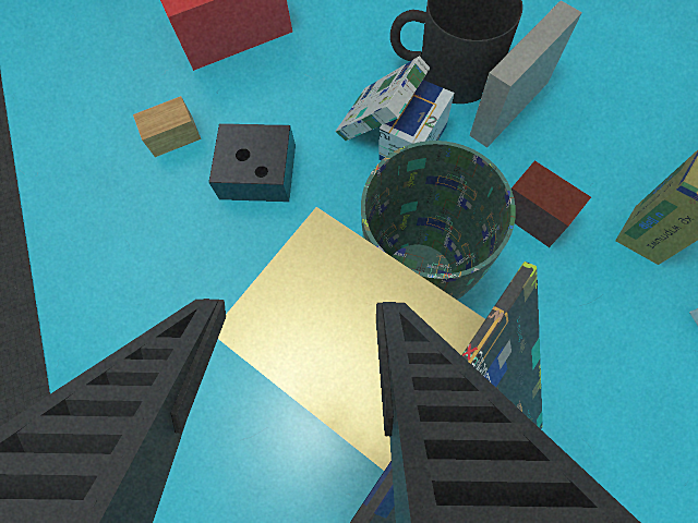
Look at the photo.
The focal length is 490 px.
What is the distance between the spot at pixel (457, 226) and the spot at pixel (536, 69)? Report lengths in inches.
6.3 in

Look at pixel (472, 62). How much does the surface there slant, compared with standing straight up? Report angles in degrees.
1 deg

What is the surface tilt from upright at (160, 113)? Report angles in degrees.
90 deg

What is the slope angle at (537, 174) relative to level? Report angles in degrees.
0 deg

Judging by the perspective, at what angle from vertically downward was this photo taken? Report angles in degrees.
21 deg

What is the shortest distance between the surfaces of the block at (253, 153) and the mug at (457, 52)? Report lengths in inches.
5.2 in

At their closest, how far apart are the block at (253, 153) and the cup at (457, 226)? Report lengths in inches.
4.0 in

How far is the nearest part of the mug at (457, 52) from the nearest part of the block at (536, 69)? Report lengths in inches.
0.5 in

